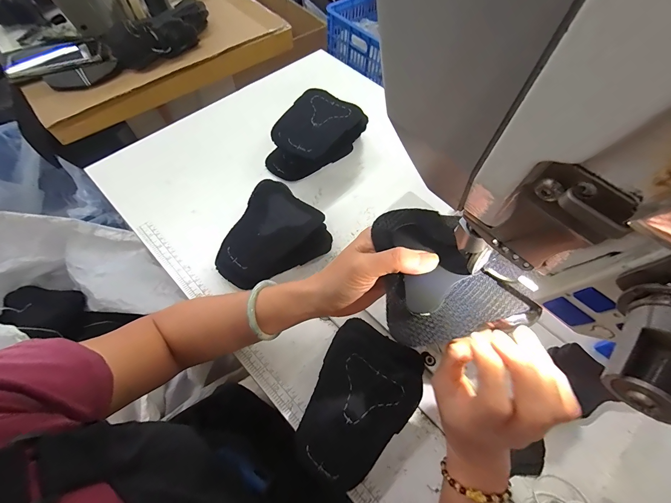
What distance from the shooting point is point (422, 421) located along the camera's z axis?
342 mm

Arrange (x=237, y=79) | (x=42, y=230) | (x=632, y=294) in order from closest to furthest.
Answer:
(x=632, y=294), (x=42, y=230), (x=237, y=79)

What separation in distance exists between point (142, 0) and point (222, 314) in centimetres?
73.8

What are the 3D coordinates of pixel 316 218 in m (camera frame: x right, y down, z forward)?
(-0.026, -0.045, 0.400)

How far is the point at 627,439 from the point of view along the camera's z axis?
1.061 ft

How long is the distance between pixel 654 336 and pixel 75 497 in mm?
266

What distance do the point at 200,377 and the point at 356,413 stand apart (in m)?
0.342

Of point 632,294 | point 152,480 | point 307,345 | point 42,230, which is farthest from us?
point 42,230

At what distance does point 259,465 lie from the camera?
1.154 feet

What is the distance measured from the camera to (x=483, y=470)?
0.777 ft

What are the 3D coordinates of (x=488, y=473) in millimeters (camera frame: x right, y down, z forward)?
(121, 176, 236)

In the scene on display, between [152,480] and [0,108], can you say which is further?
[0,108]

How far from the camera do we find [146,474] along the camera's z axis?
0.650ft

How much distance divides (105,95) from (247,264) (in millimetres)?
467

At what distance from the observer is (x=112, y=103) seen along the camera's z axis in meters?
0.568

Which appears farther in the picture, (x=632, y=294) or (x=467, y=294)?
(x=467, y=294)

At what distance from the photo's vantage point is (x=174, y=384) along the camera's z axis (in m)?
0.501

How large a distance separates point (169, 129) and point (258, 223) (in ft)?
0.971

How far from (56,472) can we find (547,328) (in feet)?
1.551

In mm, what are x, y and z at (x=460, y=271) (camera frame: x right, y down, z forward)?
(93, 15, 221)

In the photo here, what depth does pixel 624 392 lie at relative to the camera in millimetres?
79

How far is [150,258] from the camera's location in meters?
0.599

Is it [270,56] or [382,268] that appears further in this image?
[270,56]
